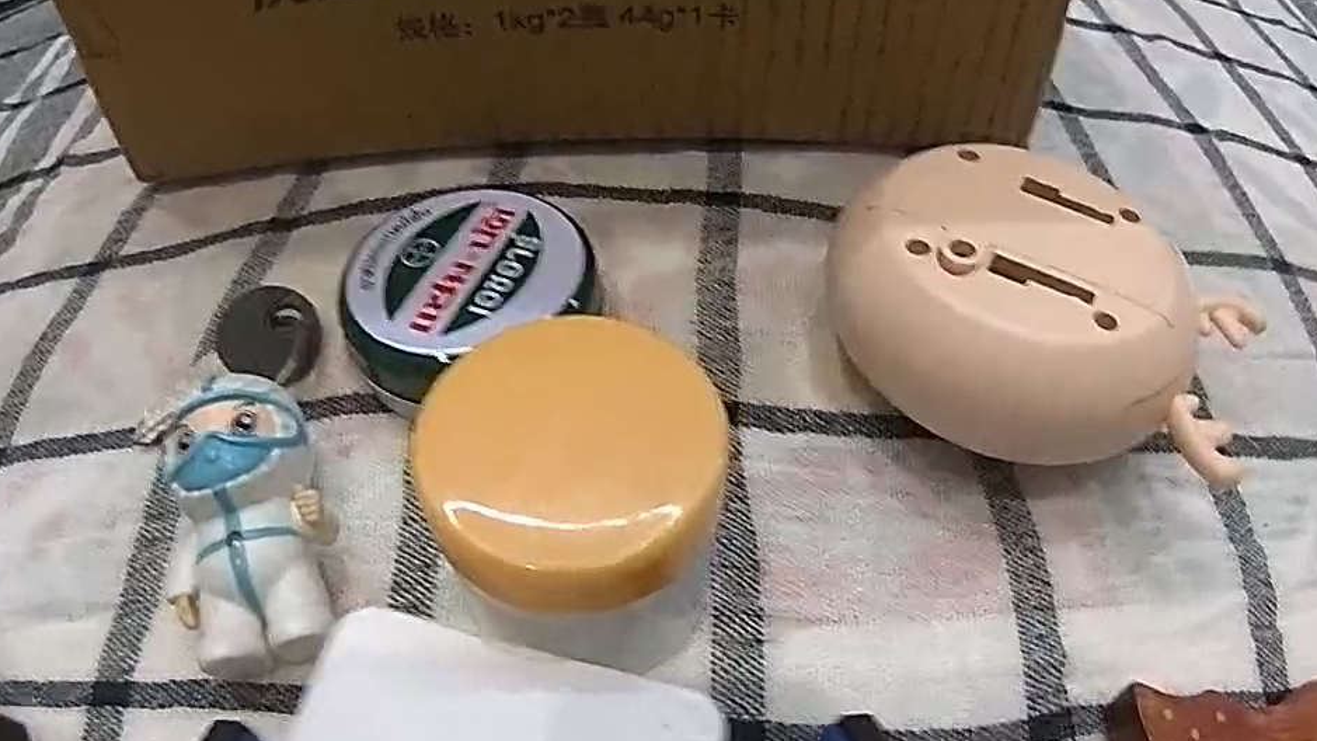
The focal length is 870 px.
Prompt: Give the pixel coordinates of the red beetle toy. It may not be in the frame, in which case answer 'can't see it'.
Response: can't see it

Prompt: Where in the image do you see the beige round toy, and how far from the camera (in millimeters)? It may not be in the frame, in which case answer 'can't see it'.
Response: 1011,308, 115 mm

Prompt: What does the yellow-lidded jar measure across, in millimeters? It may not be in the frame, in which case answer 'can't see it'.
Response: 39 mm.

